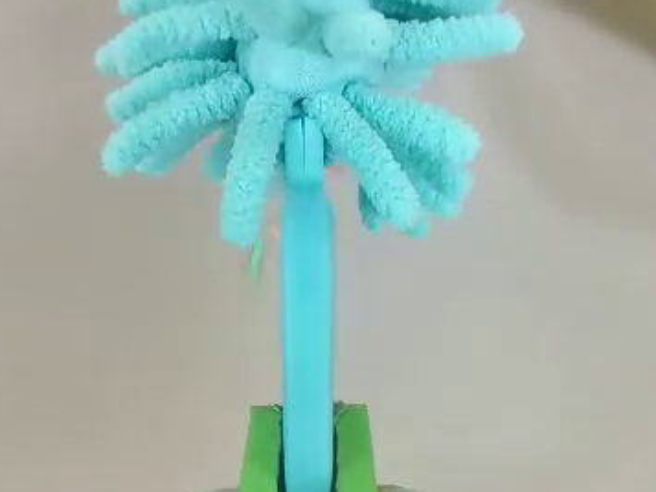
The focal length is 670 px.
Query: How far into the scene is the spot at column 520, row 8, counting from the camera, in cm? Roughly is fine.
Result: The range from the camera to the spot at column 520, row 8 is 39 centimeters.
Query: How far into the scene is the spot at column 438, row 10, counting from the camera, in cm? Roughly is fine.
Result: The range from the camera to the spot at column 438, row 10 is 12 centimeters.
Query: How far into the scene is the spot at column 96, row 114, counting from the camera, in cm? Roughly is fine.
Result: The range from the camera to the spot at column 96, row 114 is 36 centimeters.
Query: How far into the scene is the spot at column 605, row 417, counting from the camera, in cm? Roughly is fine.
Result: The range from the camera to the spot at column 605, row 417 is 47 centimeters.
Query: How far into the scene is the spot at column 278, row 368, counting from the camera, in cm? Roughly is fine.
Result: The range from the camera to the spot at column 278, row 368 is 42 centimeters.
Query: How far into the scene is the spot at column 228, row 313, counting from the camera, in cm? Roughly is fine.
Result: The range from the camera to the spot at column 228, row 313 is 41 centimeters.
